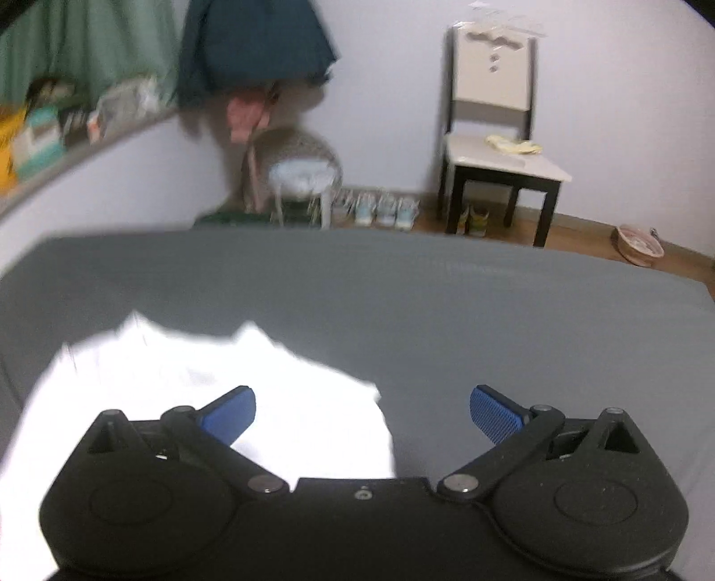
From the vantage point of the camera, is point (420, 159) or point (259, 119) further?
point (420, 159)

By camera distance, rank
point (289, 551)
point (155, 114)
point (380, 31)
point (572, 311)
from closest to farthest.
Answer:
point (289, 551) < point (572, 311) < point (155, 114) < point (380, 31)

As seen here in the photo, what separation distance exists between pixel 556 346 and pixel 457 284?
0.117 m

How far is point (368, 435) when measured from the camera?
21.5 cm

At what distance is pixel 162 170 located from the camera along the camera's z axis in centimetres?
97.6

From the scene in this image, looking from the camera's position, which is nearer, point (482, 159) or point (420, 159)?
point (482, 159)

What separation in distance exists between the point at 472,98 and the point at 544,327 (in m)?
1.321

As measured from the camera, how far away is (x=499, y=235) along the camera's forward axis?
1434 millimetres

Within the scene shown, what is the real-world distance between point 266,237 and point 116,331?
21.0 cm

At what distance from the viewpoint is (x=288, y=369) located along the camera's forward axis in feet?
0.829

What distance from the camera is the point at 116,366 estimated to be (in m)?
0.244

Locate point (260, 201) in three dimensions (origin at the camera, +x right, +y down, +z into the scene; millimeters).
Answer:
(-489, -516, 1425)

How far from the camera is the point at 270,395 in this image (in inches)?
9.29

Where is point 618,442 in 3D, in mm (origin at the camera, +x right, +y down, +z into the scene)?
(70, 36, 68)

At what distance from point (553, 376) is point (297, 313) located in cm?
23.2

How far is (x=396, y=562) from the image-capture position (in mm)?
41

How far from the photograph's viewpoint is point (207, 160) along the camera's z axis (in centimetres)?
122.7

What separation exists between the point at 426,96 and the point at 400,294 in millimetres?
1389

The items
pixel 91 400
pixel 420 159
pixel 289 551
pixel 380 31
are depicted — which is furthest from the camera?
pixel 420 159

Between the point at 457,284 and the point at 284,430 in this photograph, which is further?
the point at 457,284

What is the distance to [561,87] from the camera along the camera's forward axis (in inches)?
42.52

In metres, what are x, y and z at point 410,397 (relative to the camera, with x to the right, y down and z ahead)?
(0.032, 0.061, 0.236)

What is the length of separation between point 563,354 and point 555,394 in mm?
49
